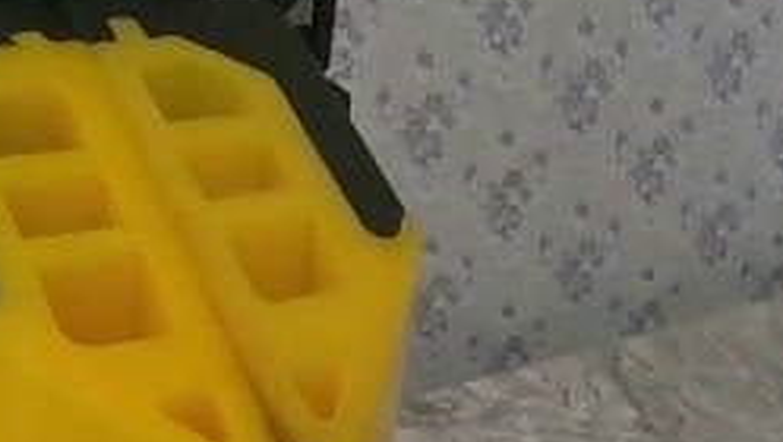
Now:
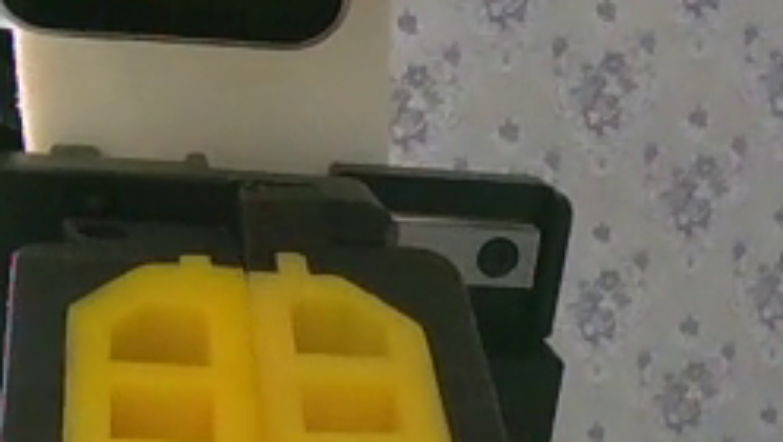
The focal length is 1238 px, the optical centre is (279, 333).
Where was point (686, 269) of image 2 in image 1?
[416, 1]
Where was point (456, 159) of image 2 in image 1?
out of view
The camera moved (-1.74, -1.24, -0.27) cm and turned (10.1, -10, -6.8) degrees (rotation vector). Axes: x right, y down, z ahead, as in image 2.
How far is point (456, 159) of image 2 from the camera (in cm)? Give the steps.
Same point in image 1: out of view, so can't triangulate
Depth ~ 71.1 cm
